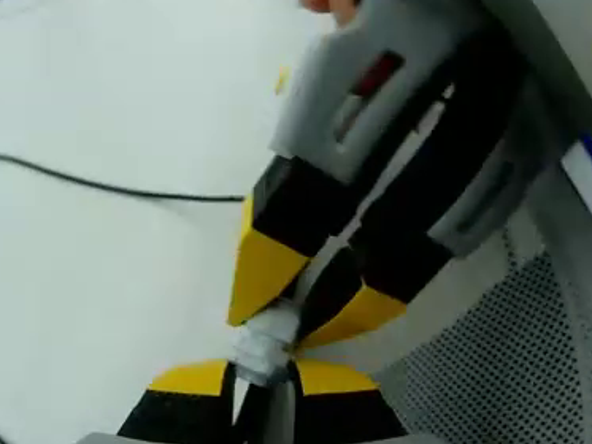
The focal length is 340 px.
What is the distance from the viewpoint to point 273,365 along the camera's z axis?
10.6 cm

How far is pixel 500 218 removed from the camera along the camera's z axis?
8.7cm

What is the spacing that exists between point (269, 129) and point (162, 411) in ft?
1.344

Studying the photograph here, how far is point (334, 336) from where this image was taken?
0.115 metres

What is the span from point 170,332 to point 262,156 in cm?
23.8

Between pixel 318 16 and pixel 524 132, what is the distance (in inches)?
35.44

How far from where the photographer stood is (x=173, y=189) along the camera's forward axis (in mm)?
345

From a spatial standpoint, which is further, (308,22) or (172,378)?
(308,22)

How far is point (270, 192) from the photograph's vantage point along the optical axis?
0.271ft

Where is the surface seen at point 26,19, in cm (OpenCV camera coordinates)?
(-66.8, -51.5, 52.6)

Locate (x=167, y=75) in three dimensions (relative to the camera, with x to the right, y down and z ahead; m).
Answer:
(-0.199, -0.233, 0.468)

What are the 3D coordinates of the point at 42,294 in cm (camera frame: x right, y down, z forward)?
(-22.9, 7.0, 23.8)

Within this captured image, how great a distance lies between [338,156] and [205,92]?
448mm

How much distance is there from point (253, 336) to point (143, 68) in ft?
1.690

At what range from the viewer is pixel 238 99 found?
1.540ft

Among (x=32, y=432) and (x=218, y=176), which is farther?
(x=218, y=176)

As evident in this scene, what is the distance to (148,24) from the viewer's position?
0.575 meters

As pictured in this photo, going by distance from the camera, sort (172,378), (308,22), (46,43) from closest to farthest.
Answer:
(172,378) → (46,43) → (308,22)

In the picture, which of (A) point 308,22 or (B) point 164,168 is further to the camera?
(A) point 308,22

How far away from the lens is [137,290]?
0.889 ft

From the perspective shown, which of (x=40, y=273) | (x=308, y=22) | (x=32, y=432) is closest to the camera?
(x=32, y=432)

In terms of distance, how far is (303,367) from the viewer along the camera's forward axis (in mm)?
103

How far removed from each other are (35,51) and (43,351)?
0.586m
